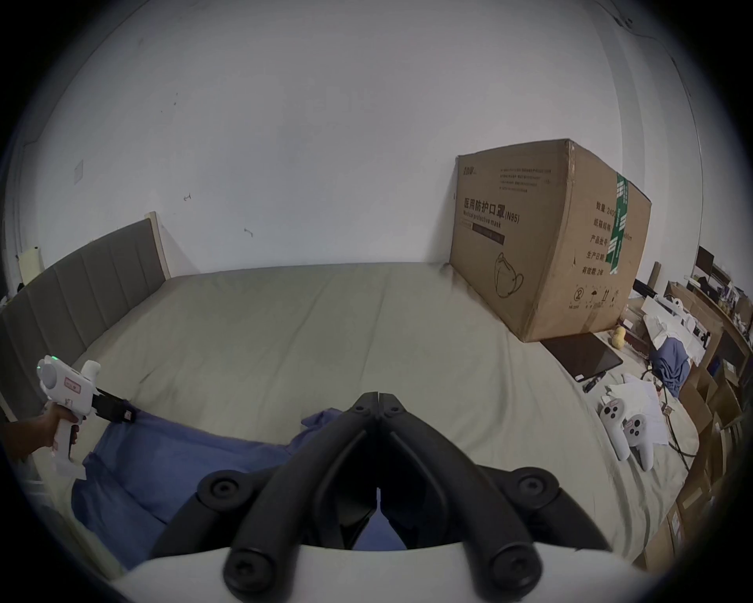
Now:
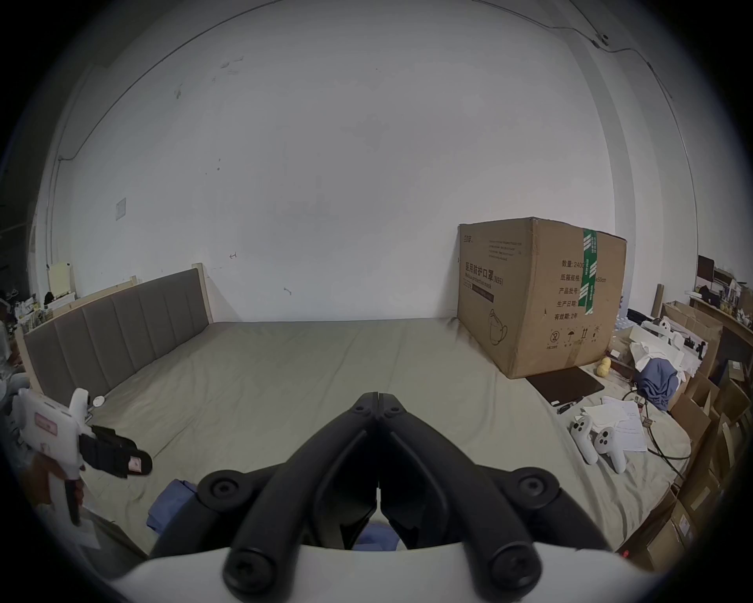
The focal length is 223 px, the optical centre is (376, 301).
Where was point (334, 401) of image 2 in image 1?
[295, 373]
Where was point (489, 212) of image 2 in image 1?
[493, 147]
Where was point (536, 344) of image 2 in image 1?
[559, 301]
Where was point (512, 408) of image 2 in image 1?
[534, 383]
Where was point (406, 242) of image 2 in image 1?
[393, 170]
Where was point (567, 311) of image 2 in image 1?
[595, 265]
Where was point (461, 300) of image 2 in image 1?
[456, 242]
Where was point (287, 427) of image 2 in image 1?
[230, 415]
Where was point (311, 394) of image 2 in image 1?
[265, 363]
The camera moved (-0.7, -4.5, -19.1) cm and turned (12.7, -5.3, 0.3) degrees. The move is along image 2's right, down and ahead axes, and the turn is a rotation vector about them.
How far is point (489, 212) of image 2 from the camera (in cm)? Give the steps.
Match in image 1: (493, 147)
Lens distortion: too large to triangulate
Estimated depth ≈ 102.8 cm
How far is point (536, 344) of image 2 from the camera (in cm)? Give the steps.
Match in image 1: (559, 301)
Lens distortion: too large to triangulate
Estimated depth ≈ 57.1 cm
